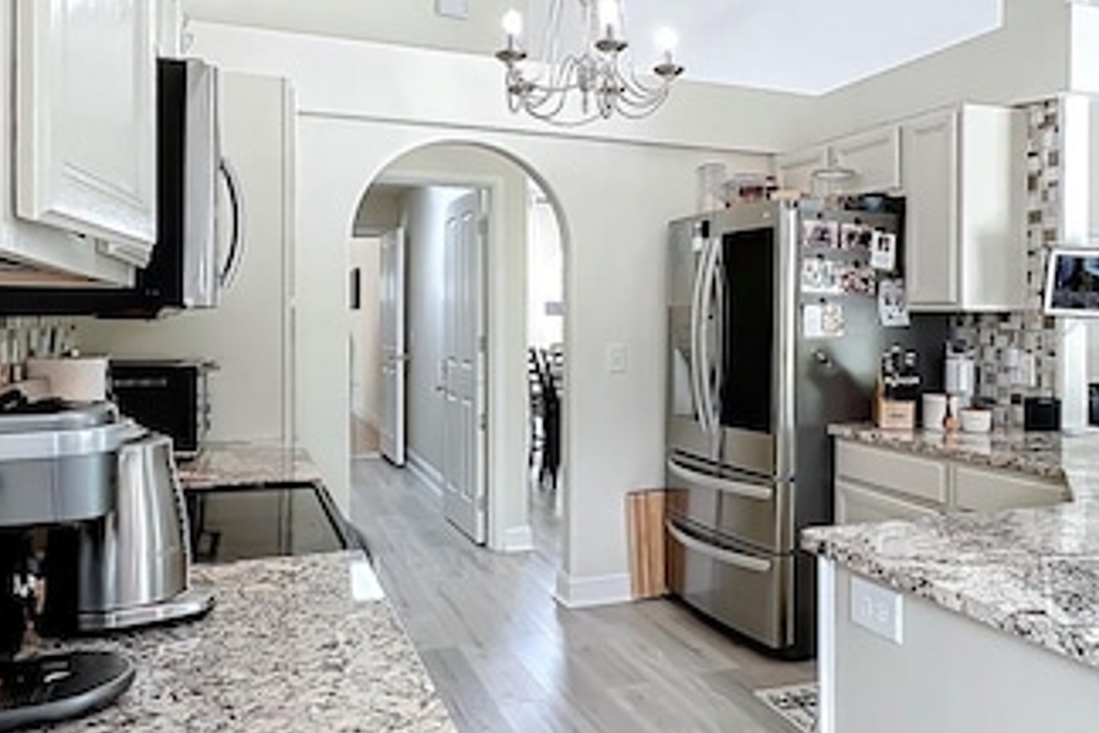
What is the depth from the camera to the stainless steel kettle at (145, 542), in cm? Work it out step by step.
Edges: (144, 430), (143, 628)
Actual span across the view ~ 26.3 cm
Apparent span = sqrt((144 - 143)**2 + (628 - 430)**2) = 198 px
Focal length ~ 980 px
Depth = focal length * actual span / apparent span = 980 * 26.3 / 198 = 130.2 cm
